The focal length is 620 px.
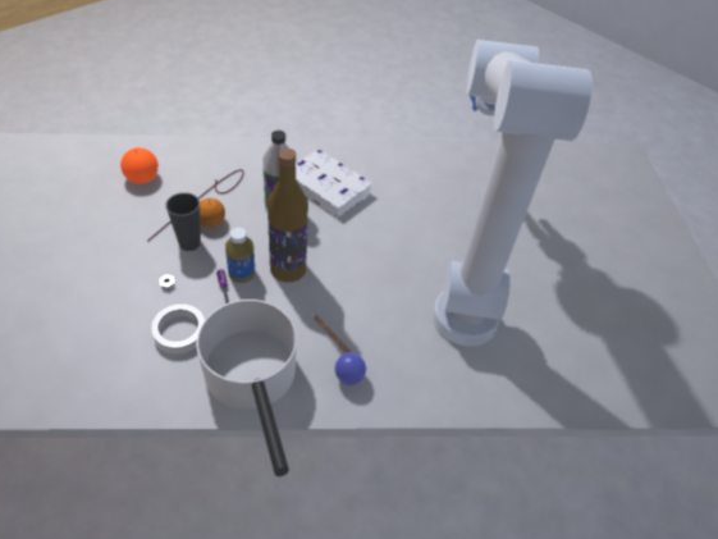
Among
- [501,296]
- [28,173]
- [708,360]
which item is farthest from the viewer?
[28,173]

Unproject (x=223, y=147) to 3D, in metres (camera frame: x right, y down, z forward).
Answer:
(-0.335, -0.300, 1.520)

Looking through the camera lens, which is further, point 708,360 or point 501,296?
point 708,360

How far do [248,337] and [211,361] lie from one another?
0.084m

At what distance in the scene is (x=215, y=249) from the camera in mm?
1304

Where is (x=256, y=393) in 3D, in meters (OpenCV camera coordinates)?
(-0.163, 0.197, 0.984)

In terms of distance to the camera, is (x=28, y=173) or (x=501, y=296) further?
(x=28, y=173)

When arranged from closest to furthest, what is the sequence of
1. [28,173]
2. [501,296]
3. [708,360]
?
[501,296], [708,360], [28,173]

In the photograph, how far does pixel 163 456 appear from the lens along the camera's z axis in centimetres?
175.4

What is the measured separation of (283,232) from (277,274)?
0.131m

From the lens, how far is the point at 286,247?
3.876 ft

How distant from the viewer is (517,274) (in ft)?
4.351

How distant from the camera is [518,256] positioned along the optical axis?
1.360 meters

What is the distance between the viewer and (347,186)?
1413mm

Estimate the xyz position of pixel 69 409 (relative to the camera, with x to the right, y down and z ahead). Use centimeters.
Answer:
(-49.5, 23.9, 104.1)

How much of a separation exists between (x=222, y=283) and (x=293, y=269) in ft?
0.476

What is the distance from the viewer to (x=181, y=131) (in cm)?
271.1

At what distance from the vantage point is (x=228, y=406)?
107.1 centimetres

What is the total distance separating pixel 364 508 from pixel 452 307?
837 mm

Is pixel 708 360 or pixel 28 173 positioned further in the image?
pixel 28 173

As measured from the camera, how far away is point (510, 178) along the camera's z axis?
0.927 m

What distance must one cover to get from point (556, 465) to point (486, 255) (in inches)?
41.72

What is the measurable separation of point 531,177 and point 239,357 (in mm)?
592
